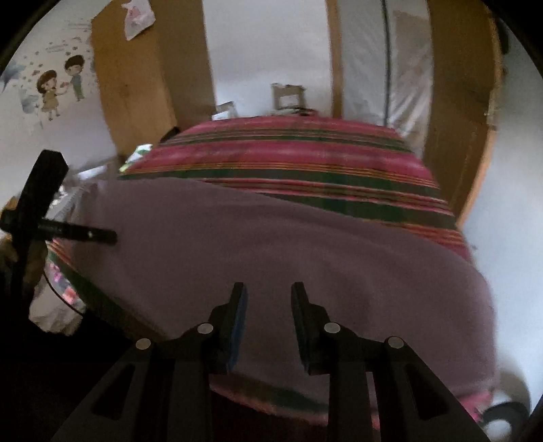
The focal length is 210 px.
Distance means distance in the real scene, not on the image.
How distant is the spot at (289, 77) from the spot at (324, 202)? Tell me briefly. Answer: Looks like 1457 mm.
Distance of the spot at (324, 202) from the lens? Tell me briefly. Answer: Close to 271 mm.
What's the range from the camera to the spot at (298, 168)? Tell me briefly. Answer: 349 mm.
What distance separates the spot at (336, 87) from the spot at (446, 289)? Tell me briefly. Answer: Around 1545 mm, point to point.
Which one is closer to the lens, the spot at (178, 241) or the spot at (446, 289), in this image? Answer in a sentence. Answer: The spot at (446, 289) is the nearer one.
